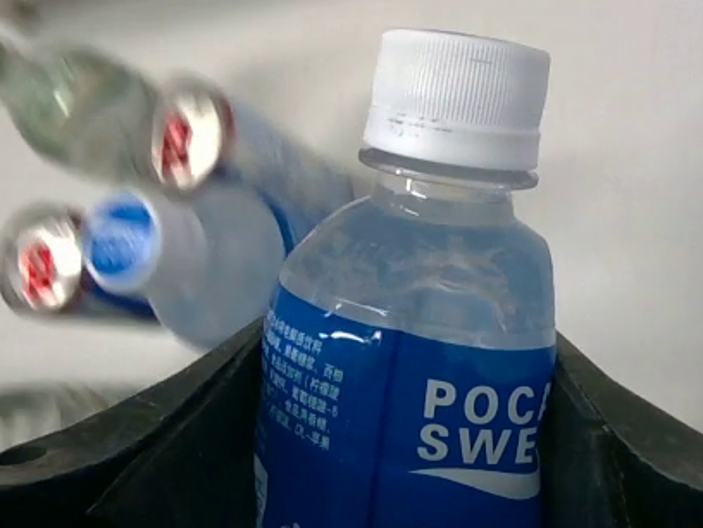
Question: Give me the direct distance from the spot at 574,413 to the spot at 183,504.
A) 5.5 cm B) 3.8 cm
Answer: A

Question: When you look at this picture and think about how far things are from the camera, which would you say is nearer, the spot at 605,257 or the spot at 574,413?
A) the spot at 574,413 B) the spot at 605,257
Answer: A

Question: How much farther from the viewer is the spot at 212,263 than the spot at 267,425?
A) 10.4 cm B) 67.8 cm C) 36.3 cm D) 19.4 cm
Answer: A

Question: How far is the spot at 338,492 from me, looking through this camera?
A) 10.8 cm B) 1.1 cm C) 5.0 cm D) 2.4 cm
Answer: A

Question: How much distance lies between the spot at 267,425 and the spot at 560,432, point to point?
A) 4.9 cm B) 2.9 cm
Answer: A

Question: Depth of the spot at 183,504 from the viewer?
A) 5.1 cm B) 9.3 cm C) 31.1 cm D) 17.0 cm
Answer: B

Question: How far from the spot at 605,257 is the spot at 338,492?
A) 8.8 cm B) 27.0 cm C) 5.0 cm D) 15.4 cm
Answer: B

Question: What's the camera depth reading for the spot at 560,432?
A) 2.9 cm B) 18.6 cm C) 10.0 cm D) 5.4 cm
Answer: C

